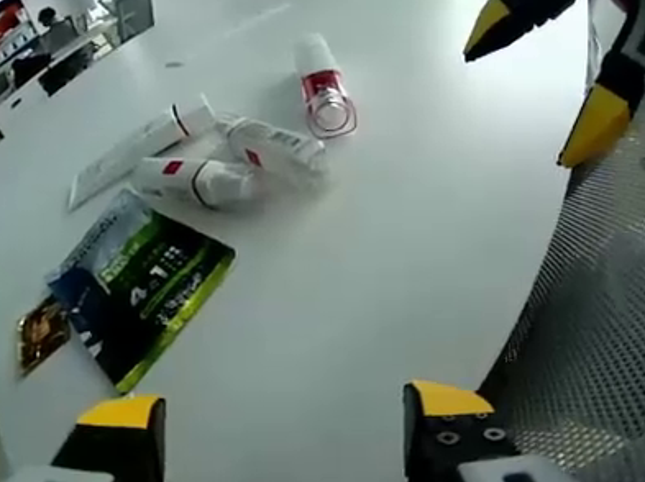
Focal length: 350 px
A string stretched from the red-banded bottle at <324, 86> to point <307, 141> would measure 7.0 centimeters.
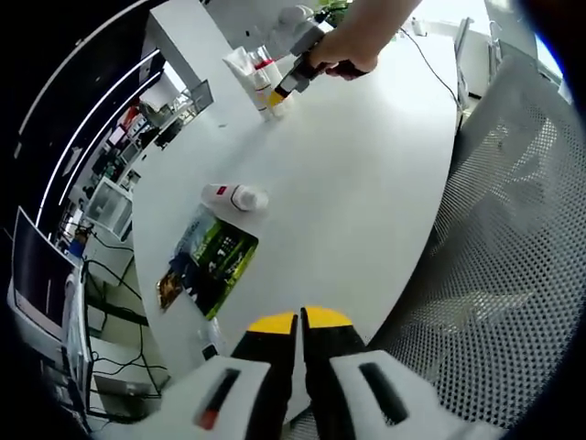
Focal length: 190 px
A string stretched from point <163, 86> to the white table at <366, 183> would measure 586.0 centimeters.
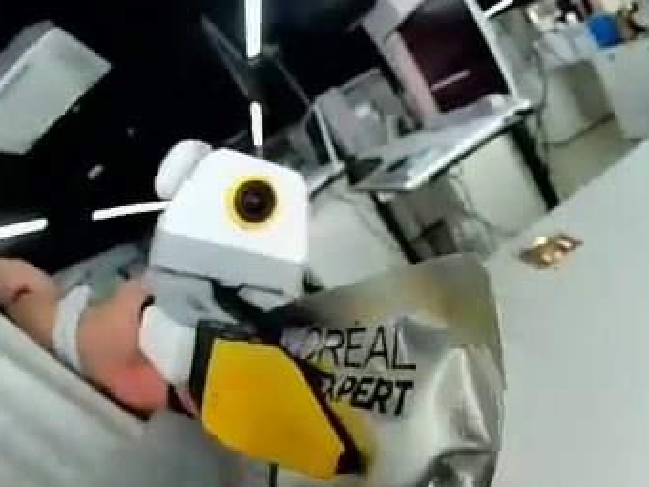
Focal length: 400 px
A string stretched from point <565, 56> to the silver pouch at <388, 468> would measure 340.4 centimeters.
